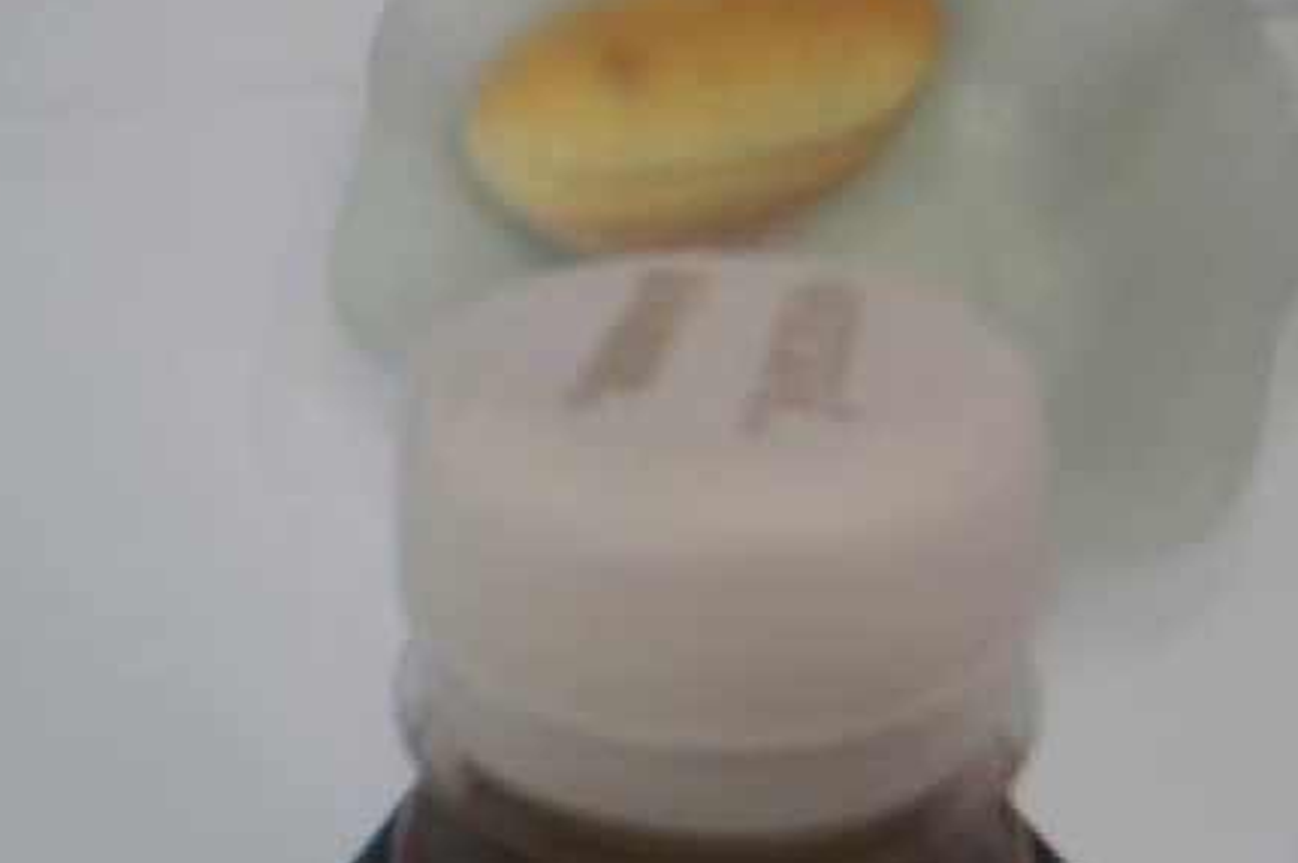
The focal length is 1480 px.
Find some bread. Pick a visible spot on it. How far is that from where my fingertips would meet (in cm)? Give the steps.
Where the fingertips would meet: pixel (703, 836), depth ≈ 12.0 cm
Bread: pixel (710, 95), depth ≈ 32.5 cm
Forward = object depth − fingertip depth = 32.5 − 12.0 = 20.5 cm
Right of the fingertips ≈ 0.6 cm
Down from the fingertips ≈ -10.9 cm
Straight-line distance = √(forward² + right² + down²) = √(20.5² + 0.6² + (-10.9)²) = 23.2 cm
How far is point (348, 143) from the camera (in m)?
0.400
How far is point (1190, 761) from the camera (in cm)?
32.8
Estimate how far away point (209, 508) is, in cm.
36.2
